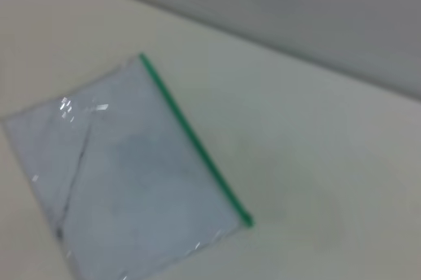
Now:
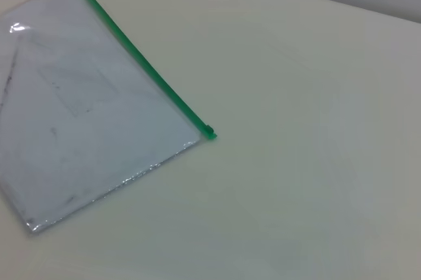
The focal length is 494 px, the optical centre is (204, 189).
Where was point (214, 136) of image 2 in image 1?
[253, 224]
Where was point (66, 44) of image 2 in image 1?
[132, 121]
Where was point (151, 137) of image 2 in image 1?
[196, 219]
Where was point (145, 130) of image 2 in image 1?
[192, 212]
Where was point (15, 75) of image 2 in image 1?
[87, 150]
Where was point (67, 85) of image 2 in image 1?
[130, 163]
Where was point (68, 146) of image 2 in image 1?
[126, 223]
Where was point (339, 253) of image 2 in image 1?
out of view
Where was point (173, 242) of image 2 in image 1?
out of view
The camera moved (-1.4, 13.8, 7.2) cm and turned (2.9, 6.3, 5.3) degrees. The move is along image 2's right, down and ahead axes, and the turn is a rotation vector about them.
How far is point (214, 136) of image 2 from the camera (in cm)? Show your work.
Same point in image 1: (253, 224)
Lens distortion: small
Without the rotation = (253, 224) rotated by (-2.9, -6.3, -5.3) degrees = (203, 247)
Shift in y = 247 - 136 = 111 px
Pixels from centre = 247 - 189 = 58 px
Depth = (focal length · move down - pixels from centre · move ahead) / shift = (494 · 13.8 - 58 · 7.2) / 111 = (6817.2 - 417.6) / 111 = 6399.6 / 111 = 57.7 cm
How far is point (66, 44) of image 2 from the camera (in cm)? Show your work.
Same point in image 1: (132, 121)
Lens distortion: small
Without the rotation = (132, 121) rotated by (-2.9, -6.3, -5.3) degrees = (71, 155)
Shift in y = 155 - 44 = 111 px
Pixels from centre = 155 - 189 = -34 px
Depth = (focal length · move down - pixels from centre · move ahead) / shift = (494 · 13.8 - (-34) · 7.2) / 111 = (6817.2 - (-244.8)) / 111 = 7062 / 111 = 63.6 cm
